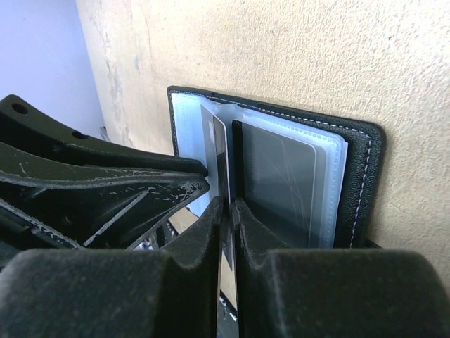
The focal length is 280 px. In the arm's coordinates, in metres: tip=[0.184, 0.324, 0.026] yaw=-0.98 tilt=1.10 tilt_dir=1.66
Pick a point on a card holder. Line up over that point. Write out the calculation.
Card holder: pixel (364, 137)
Where the gripper would land: (229, 201)
Gap right in the picture ≈ 0.062 m
Gap up in the picture ≈ 0.053 m
Picture right, in the arm's axes = (cos(yaw), sin(yaw)) = (cos(-0.98), sin(-0.98)) = (0.557, -0.830)
Picture up, in the arm's axes = (-sin(yaw), cos(yaw)) = (0.830, 0.557)
Move = gap right × picture right + gap up × picture up = 0.062 × (0.557, -0.830) + 0.053 × (0.830, 0.557) = (0.079, -0.022) m
Target = tip + move = (0.184, 0.324) + (0.079, -0.022) = (0.263, 0.302) m
Length of the move = √(0.079² + (-0.022)²) = 0.082 m
Already lined up (within 0.02 m)? 0.082 ≥ 0.02, so no
